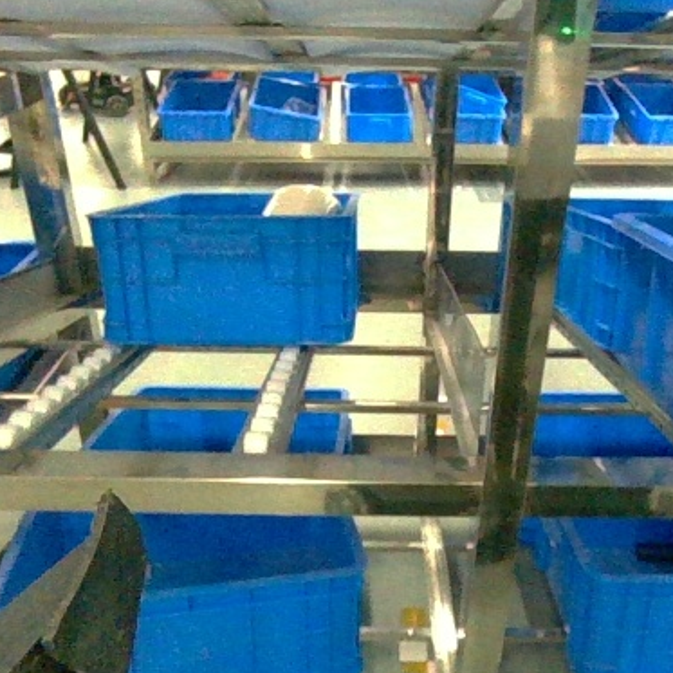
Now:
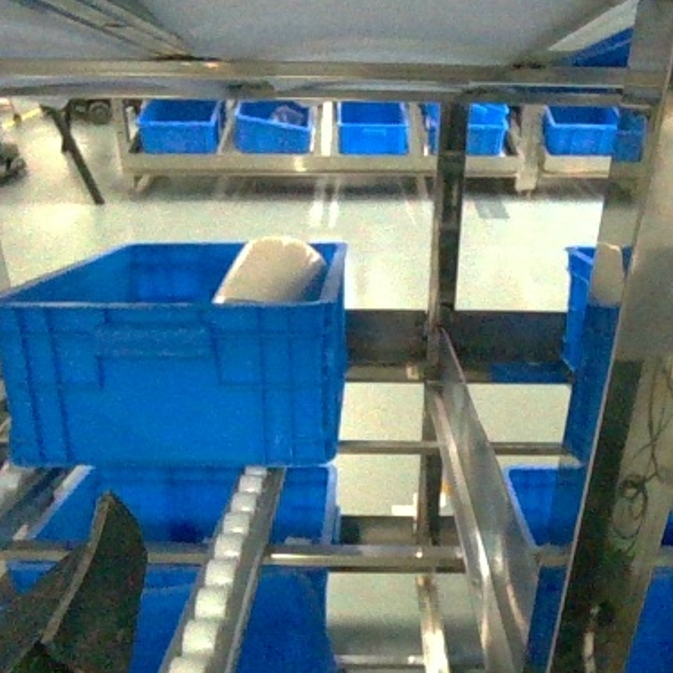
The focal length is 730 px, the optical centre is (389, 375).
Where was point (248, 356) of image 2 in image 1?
[287, 257]
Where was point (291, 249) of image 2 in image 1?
[313, 194]
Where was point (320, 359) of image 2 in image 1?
[341, 262]
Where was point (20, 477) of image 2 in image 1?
[113, 353]
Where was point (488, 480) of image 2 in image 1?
[467, 350]
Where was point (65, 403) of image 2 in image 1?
[149, 294]
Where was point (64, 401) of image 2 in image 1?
[147, 293]
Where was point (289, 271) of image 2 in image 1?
[313, 211]
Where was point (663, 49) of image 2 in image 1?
[532, 5]
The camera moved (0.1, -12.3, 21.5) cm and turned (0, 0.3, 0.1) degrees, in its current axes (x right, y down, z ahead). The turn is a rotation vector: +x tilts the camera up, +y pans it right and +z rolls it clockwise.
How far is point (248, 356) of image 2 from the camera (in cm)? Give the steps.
Same point in image 1: (287, 257)
Lens distortion: small
Corrected for the turn = (287, 257) rotated by (0, -0.3, -0.1) degrees = (283, 257)
Disparity in y = 257 − 356 = -99 px
Pixels from centre = 257 − 375 = -118 px
Depth = (focal length × move down − pixels from centre × move ahead) ÷ disparity = (730 × (-12.3) − (-118) × 21.5) ÷ (-99) = (-8979 − (-2537)) ÷ (-99) = -6442 ÷ (-99) = 65.1 cm
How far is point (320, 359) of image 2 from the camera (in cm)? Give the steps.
Same point in image 1: (341, 262)
Lens distortion: small
Corrected for the turn = (341, 262) rotated by (0, -0.3, -0.1) degrees = (337, 262)
Disparity in y = 262 − 359 = -97 px
Pixels from centre = 262 − 375 = -113 px
Depth = (focal length × move down − pixels from centre × move ahead) ÷ disparity = (730 × (-12.3) − (-113) × 21.5) ÷ (-97) = (-8979 − (-2429.5)) ÷ (-97) = -6549.5 ÷ (-97) = 67.5 cm
